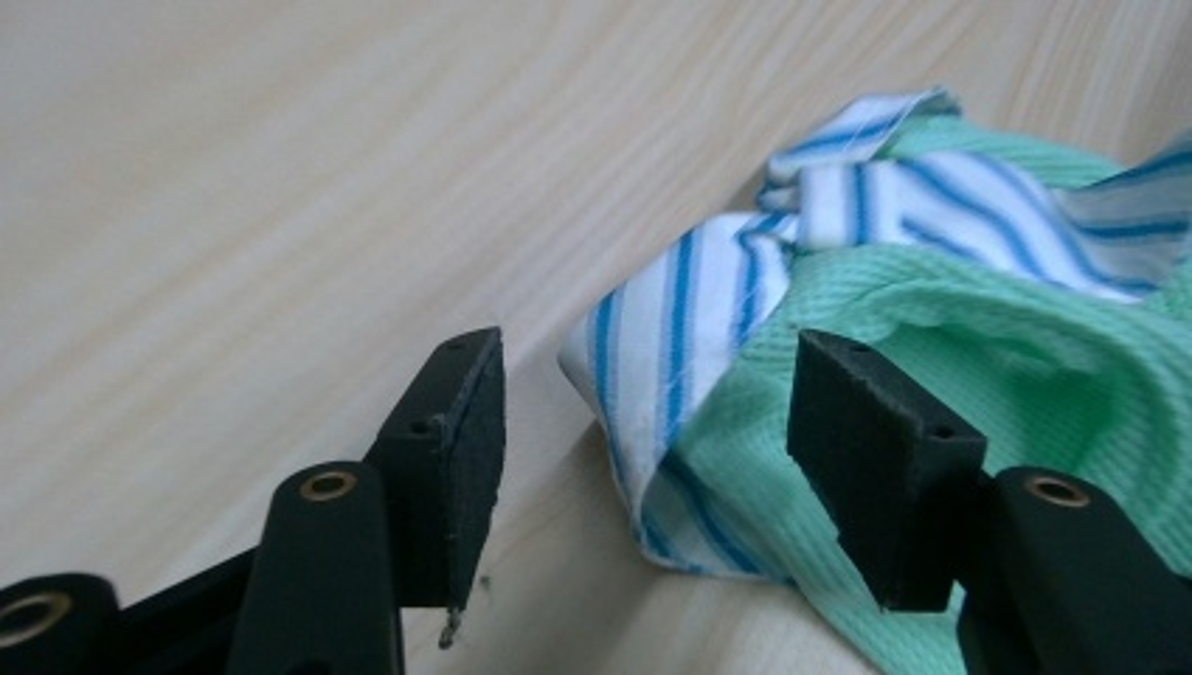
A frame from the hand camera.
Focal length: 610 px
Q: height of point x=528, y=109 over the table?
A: 0.0 cm
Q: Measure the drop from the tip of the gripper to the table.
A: 2.9 cm
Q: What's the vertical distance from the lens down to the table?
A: 13.1 cm
